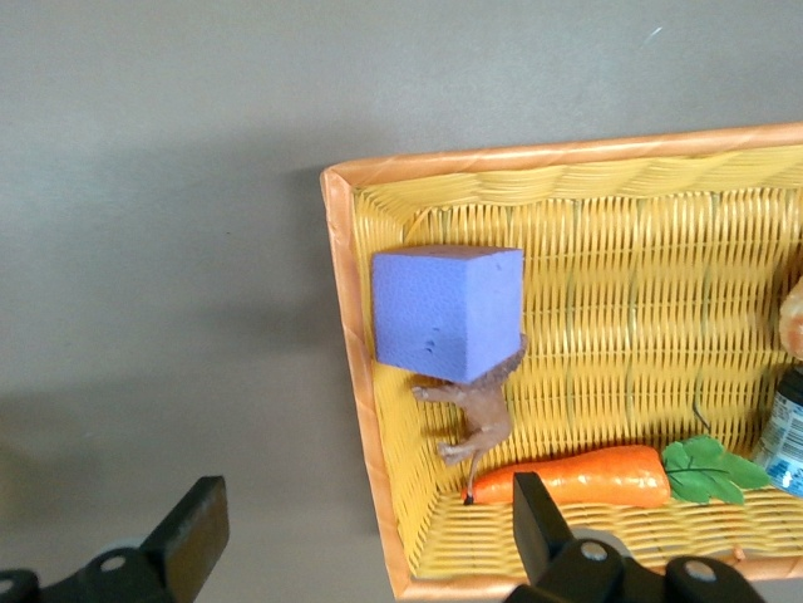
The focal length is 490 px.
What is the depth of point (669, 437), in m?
0.355
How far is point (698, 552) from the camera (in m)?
0.330
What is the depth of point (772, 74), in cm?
28.5
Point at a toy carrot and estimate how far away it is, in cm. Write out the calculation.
Location: (695, 470)
Edge pixels: (476, 480), (759, 468)
Span in pixels = sqrt((759 - 476)^2 + (480 - 468)^2) = 283 px
Physical span: about 18.8 cm
Distance from the camera = focal length * physical span / span in pixels = 490 * 18.8 / 283 = 32.6 cm
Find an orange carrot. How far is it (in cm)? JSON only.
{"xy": [620, 474], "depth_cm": 33.5}
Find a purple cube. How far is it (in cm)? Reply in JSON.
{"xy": [447, 300], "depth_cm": 23.8}
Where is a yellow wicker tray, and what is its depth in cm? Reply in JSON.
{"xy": [661, 241], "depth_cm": 31.2}
